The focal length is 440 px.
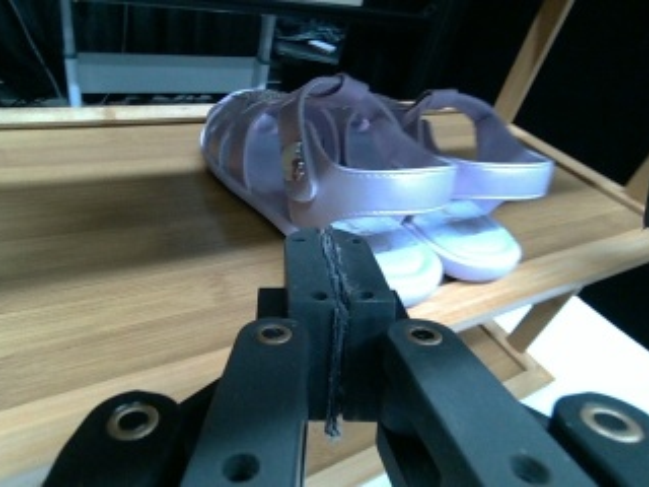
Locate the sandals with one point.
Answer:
(364, 171)

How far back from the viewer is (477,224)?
23.6cm

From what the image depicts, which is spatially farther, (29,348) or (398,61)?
(398,61)

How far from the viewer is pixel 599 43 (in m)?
1.092

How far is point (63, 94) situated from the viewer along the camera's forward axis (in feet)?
5.618

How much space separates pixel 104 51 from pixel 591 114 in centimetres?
182.1

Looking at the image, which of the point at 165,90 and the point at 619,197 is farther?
the point at 165,90

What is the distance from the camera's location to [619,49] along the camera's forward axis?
3.483 feet

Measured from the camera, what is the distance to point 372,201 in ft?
0.552

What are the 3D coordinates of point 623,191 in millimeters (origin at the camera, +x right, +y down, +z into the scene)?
(230, -40, 359)

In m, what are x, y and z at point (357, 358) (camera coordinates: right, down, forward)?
(0.006, 0.020, 0.079)

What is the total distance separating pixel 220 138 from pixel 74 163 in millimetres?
81

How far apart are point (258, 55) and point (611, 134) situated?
130.4 centimetres

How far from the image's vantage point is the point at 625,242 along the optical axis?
0.294m

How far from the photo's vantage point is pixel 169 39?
78.17 inches

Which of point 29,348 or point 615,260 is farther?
point 615,260

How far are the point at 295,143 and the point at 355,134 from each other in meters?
0.055

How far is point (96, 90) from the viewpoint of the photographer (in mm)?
1590
